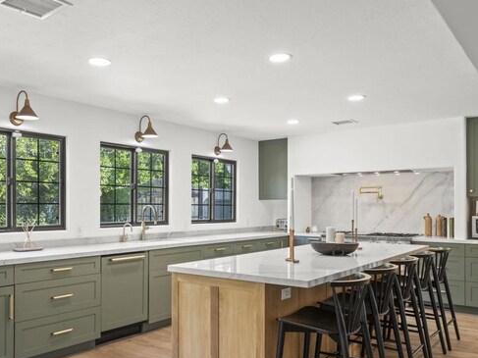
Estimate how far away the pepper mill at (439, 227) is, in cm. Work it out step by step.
Opposite edges: (439, 214), (439, 237)
True span ≈ 29.6 cm
Apparent span = 237 − 214 = 23 px
Focal length ≈ 450 px
Depth = focal length × true span ÷ apparent span = 450 × 29.6 ÷ 23 = 579.1 cm
